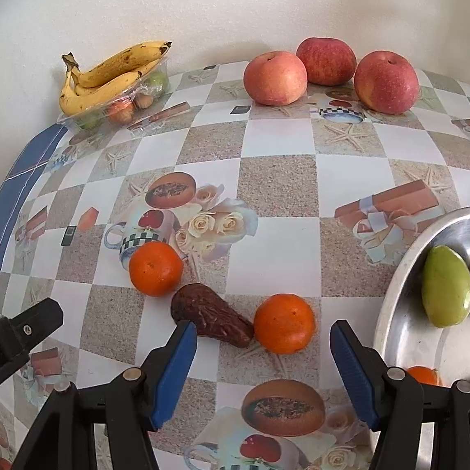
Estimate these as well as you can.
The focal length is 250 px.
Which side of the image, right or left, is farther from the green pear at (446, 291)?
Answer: left
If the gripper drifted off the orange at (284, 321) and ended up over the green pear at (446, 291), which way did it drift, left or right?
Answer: right
